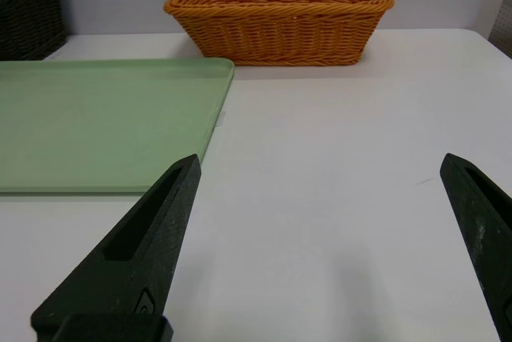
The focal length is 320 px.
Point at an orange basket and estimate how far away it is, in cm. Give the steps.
Location: (256, 32)
Endpoints: (187, 32), (372, 32)
Size in the image = 372 - 187 = 185 px
Real size ≈ 24.2 cm
Distance = focal length × real size / size in the image = 320 × 24.2 / 185 = 41.9 cm
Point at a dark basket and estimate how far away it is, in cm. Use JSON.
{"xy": [22, 32], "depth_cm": 45.5}
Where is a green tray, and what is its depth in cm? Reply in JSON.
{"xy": [88, 123], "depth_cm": 34.7}
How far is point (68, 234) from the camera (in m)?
0.235
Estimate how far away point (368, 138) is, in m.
0.317
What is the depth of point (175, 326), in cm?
18.3
